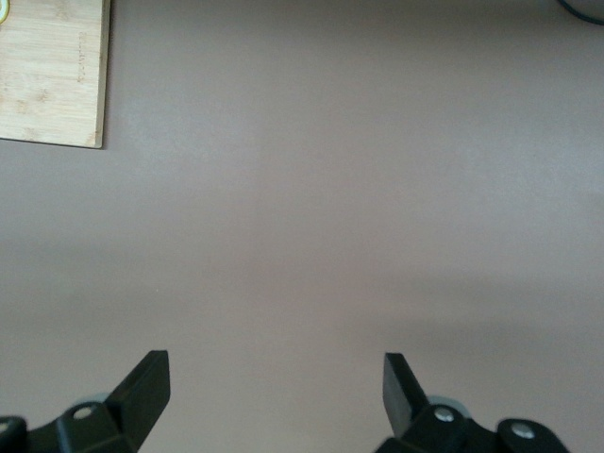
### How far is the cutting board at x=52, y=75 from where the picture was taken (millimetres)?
About 509 millimetres

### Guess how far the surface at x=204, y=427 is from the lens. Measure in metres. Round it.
About 0.56 metres

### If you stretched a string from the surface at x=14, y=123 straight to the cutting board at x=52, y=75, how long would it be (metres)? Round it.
About 0.09 metres

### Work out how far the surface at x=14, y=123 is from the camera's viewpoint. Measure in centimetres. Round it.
About 52 centimetres

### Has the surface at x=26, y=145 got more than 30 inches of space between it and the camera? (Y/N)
N

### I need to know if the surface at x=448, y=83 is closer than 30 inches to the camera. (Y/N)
Y

